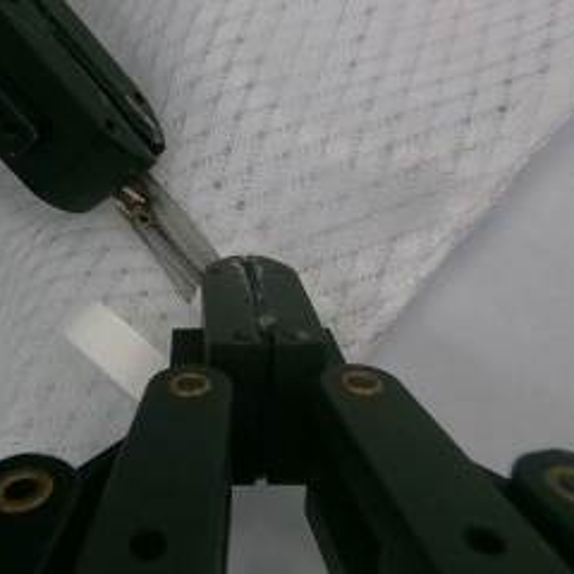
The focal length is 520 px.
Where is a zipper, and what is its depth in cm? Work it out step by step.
Position in the image: (182, 249)
Edge pixels: (150, 248), (189, 220)
Size in pixels = sqrt((189 - 150)**2 + (248 - 220)**2) = 48 px
Actual size ~ 1.1 cm
Distance from the camera = focal length * actual size / size in pixels = 520 * 1.1 / 48 = 11.9 cm
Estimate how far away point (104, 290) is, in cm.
12.1
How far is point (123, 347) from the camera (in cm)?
9.6
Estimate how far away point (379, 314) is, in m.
0.109
